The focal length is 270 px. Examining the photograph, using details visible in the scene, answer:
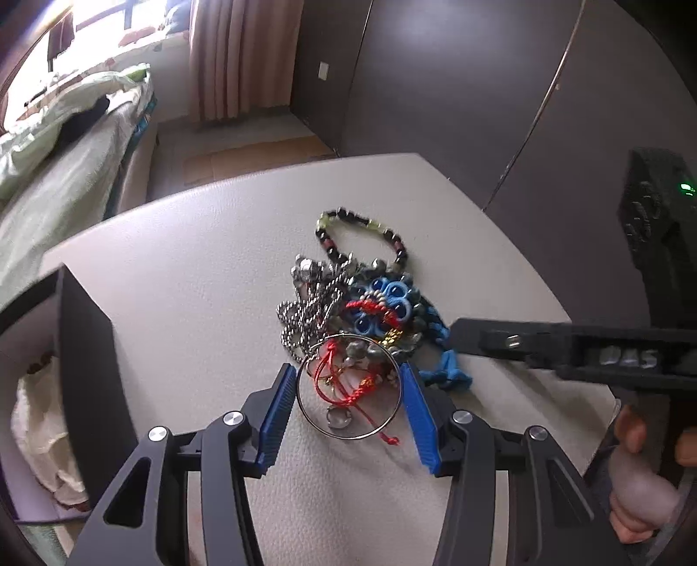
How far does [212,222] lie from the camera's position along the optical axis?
0.586 ft

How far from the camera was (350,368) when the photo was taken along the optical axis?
5.30 inches

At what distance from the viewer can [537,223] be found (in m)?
0.473

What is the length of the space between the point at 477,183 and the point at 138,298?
71.2cm

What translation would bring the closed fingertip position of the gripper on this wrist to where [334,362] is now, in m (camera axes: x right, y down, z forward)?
(-0.007, -0.002, 0.003)

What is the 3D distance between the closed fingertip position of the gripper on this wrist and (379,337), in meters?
0.024

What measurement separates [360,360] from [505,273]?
0.158 metres

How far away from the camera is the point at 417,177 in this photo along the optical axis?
26.0 cm

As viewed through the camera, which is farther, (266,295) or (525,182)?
(525,182)

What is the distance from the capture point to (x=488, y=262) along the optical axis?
20.7 centimetres

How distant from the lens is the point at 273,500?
0.094m

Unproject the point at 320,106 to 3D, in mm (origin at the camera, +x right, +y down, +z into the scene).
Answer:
(-138, -957, 1084)

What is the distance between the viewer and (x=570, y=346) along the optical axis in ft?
0.232

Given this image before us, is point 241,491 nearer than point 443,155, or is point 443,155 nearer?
point 241,491

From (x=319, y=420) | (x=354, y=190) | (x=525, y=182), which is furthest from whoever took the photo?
(x=525, y=182)

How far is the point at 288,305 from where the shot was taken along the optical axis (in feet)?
0.500

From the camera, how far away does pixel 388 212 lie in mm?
217

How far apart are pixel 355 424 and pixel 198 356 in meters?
0.090

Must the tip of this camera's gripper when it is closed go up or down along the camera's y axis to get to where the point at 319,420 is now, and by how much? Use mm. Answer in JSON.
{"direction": "down", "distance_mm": 26}

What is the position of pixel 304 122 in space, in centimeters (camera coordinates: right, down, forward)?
(-25.7, -102.4, 130.1)

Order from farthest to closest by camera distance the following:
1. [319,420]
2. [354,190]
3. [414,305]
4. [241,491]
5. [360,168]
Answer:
1. [360,168]
2. [354,190]
3. [414,305]
4. [319,420]
5. [241,491]

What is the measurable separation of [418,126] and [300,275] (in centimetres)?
75.9

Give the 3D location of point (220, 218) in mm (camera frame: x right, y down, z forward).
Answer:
(-98, -61, 182)

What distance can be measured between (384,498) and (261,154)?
128.3 cm

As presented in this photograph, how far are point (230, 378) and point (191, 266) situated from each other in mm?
82

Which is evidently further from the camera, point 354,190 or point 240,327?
point 354,190

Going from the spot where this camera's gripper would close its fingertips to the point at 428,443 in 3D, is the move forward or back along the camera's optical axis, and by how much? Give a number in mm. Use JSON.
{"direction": "back", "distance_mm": 58}
